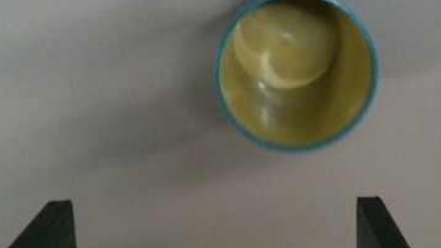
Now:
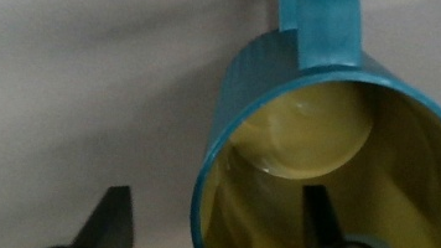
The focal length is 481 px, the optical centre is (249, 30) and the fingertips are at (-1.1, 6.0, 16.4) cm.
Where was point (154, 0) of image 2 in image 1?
out of view
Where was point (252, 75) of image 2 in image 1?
[246, 5]
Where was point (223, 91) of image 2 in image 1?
[233, 21]
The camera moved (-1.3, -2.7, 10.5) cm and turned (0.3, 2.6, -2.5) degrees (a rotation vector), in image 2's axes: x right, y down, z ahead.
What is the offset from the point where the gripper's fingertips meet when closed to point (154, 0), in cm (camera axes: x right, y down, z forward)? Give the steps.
In image 1: out of view, so can't triangulate
Depth by eye: about 21.0 cm
Right of the camera = (x - centre x) * depth / focal length = (154 - 249) * 21.0 / 481 = -4.1 cm
Down from the camera = (y - centre y) * depth / focal length = (0 - 30) * 21.0 / 481 = -1.3 cm
Offset = (right, down, depth) - fingertips = (-4.1, -1.3, 21.0) - (-1.1, 6.0, 16.4) = (-3.0, -7.3, 4.6) cm
Between the fingers? no
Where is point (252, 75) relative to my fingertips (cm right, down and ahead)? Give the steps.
In image 1: (246, 5)
Lens distortion: small
Without the rotation = (246, 5) rotated by (-0.3, -2.6, 2.5) degrees = (225, 7)
Parallax in y = 7 - 75 = -68 px
Pixels from centre = 7 - 30 = -23 px
Depth = (focal length * move down - pixels from centre * move ahead) / parallax = (481 * (-2.7) - (-23) * 10.5) / (-68) = (-1298.7 - (-241.5)) / (-68) = -1057.2 / (-68) = 15.5 cm
Right of the camera = (x - centre x) * depth / focal length = (252 - 249) * 15.5 / 481 = 0.1 cm
Down from the camera = (y - centre y) * depth / focal length = (75 - 30) * 15.5 / 481 = 1.5 cm
Offset = (right, down, depth) - fingertips = (0.1, 1.5, 15.5) - (-1.1, 6.0, 16.4) = (1.2, -4.5, -0.9) cm
Between the fingers? no
